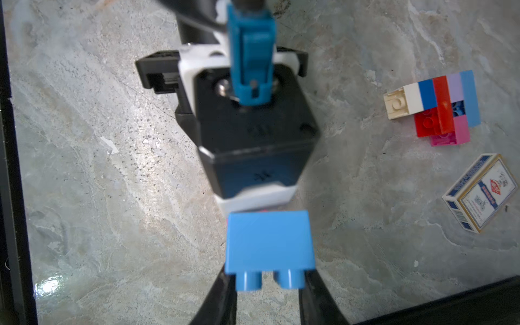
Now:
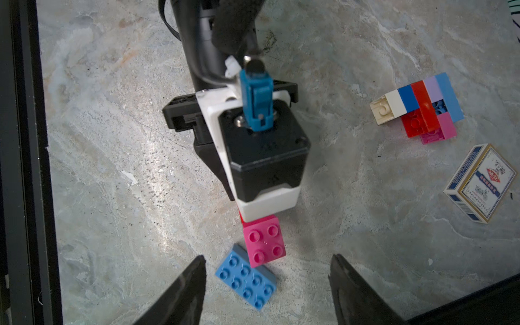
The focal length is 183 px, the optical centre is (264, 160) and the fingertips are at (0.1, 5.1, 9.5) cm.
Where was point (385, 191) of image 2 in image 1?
[384, 190]
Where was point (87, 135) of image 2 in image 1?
[60, 90]
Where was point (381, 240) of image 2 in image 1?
[372, 239]
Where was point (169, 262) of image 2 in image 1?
[150, 239]
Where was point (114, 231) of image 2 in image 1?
[91, 202]
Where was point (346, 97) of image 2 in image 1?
[359, 84]
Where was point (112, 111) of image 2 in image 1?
[90, 65]
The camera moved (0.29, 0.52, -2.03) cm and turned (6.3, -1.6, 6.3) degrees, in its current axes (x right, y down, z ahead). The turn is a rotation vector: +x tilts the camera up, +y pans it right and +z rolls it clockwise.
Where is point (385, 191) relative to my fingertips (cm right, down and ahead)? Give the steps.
In image 1: (384, 190)
Lens distortion: small
With the camera's turn undone = (384, 190) rotated by (-6.3, 1.6, -6.3) degrees = (398, 198)
Parallax in x = 398 − 385 = 13 px
Pixels from centre = 398 − 264 = 134 px
Depth = (focal length × move right − pixels from centre × move ahead) / parallax = (183 × 0.29 − 134 × (-2.03)) / 13 = (53.07 − (-272.02)) / 13 = 325.09 / 13 = 25.0 cm
Right of the camera ≈ 16.5 cm
Down from the camera ≈ 4.0 cm
From the fingertips = (right, down, depth) − fingertips = (16.5, 4.0, 25.0) − (0.1, 5.1, 9.5) = (16.4, -1.1, 15.5) cm
Would the fingertips close on that exact spot? no
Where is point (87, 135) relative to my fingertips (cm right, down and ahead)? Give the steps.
In image 1: (60, 90)
Lens distortion: small
With the camera's turn undone = (60, 90) rotated by (-6.3, 1.6, -6.3) degrees = (72, 135)
Parallax in x = 72 − 87 = -15 px
Pixels from centre = 72 − 264 = -192 px
Depth = (focal length × move right − pixels from centre × move ahead) / parallax = (183 × 0.29 − (-192) × (-2.03)) / (-15) = (53.07 − 389.76) / (-15) = -336.69 / (-15) = 22.4 cm
Right of the camera ≈ -21.8 cm
Down from the camera ≈ -2.9 cm
From the fingertips = (right, down, depth) − fingertips = (-21.8, -2.9, 22.4) − (0.1, 5.1, 9.5) = (-21.9, -8.0, 12.9) cm
Would the fingertips close on that exact spot? no
